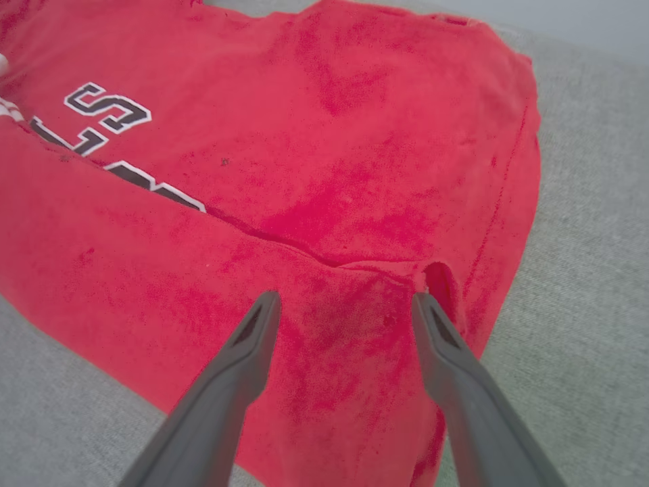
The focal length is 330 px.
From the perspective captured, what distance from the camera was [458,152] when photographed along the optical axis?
0.497 ft

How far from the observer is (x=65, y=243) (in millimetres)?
172

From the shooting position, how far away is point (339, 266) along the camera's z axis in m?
0.142

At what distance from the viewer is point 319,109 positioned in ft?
0.606

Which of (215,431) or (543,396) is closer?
(215,431)

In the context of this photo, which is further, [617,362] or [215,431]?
[617,362]

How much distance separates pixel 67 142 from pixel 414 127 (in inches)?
7.81

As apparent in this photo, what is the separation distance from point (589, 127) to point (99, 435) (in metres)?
0.286

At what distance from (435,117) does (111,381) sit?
0.193m

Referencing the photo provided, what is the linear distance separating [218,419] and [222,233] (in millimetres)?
104

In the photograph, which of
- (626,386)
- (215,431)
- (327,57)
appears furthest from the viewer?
(327,57)

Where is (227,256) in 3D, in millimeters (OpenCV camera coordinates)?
(-43, 6, 151)

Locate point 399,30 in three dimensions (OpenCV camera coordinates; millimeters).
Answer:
(37, -103, 168)

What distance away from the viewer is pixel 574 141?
170 millimetres

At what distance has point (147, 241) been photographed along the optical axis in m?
0.161

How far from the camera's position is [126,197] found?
173 millimetres

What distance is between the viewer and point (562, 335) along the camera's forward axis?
0.131 metres

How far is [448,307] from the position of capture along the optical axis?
5.02 inches

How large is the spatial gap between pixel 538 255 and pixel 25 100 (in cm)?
32.0

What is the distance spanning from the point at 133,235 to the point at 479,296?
0.161 m

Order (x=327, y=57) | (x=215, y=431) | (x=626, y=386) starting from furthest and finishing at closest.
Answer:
(x=327, y=57), (x=626, y=386), (x=215, y=431)

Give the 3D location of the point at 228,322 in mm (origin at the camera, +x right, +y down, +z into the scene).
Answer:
(-40, 33, 141)

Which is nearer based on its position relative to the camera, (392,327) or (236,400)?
(236,400)
